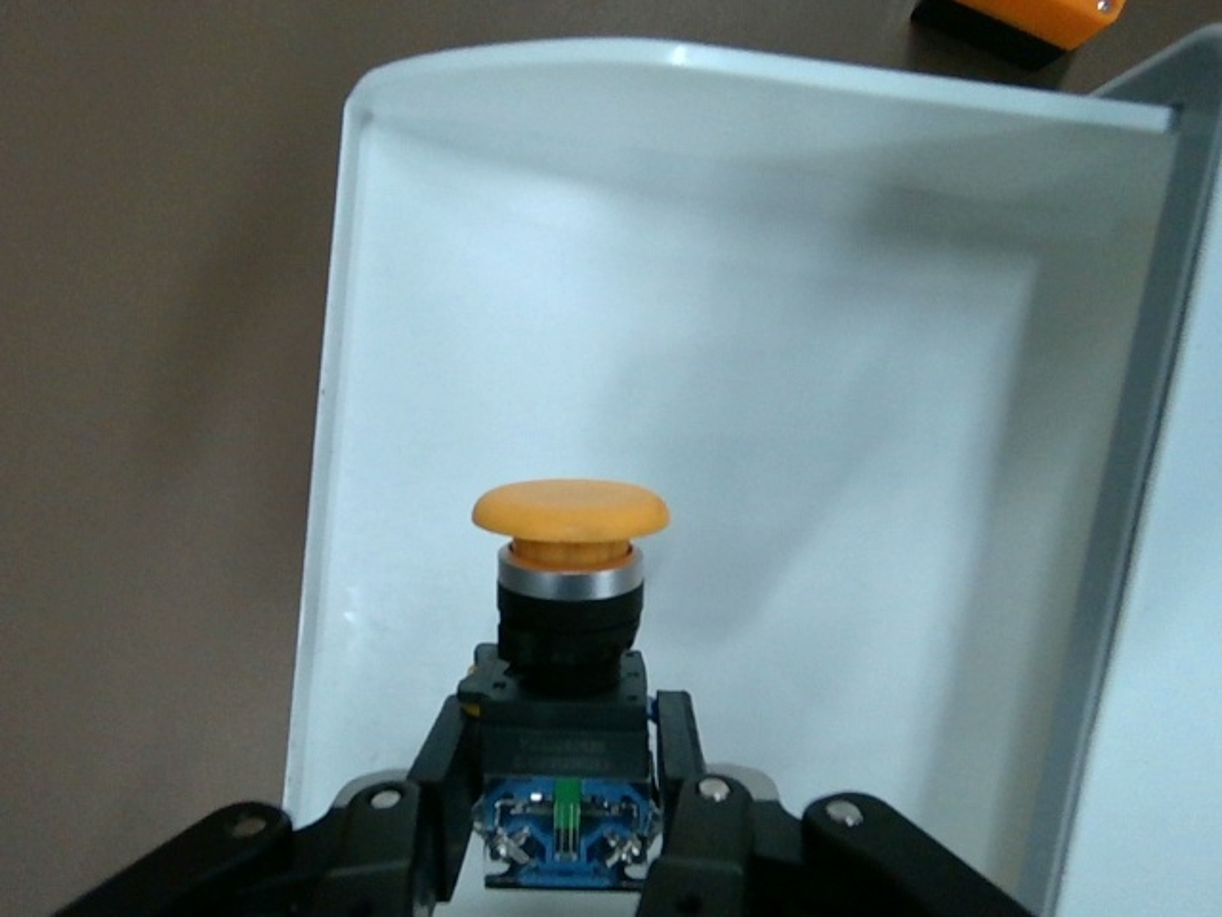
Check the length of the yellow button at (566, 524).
3.9 cm
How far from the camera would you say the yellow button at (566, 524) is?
14.3 cm
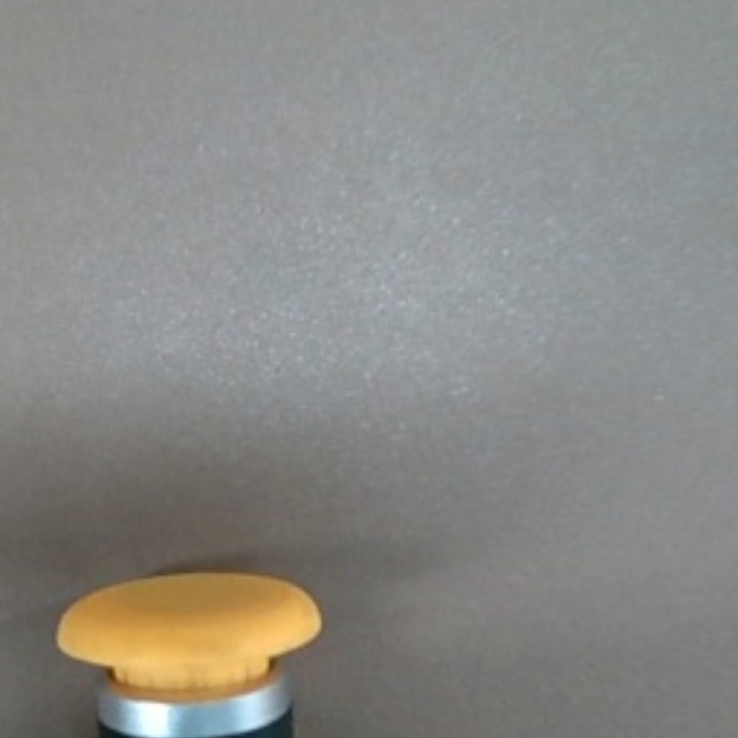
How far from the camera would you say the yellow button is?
16.6 cm
